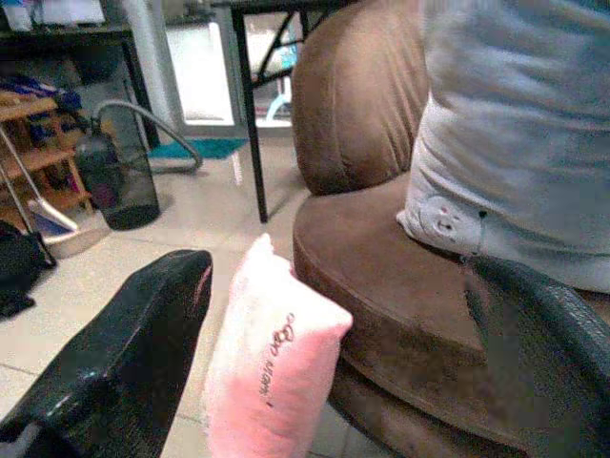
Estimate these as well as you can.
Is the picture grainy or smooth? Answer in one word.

Grainy

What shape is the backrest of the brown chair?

The backrest has a rounded shape.

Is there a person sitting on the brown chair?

No, nobody is sitting on the chair.

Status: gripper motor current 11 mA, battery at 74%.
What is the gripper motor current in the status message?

11 mA

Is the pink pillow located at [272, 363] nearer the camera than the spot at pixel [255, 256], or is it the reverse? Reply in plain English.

Comparing the pink pillow located at [272, 363] and the spot at pixel [255, 256], the smaller distance from the camera belongs to the pink pillow located at [272, 363].

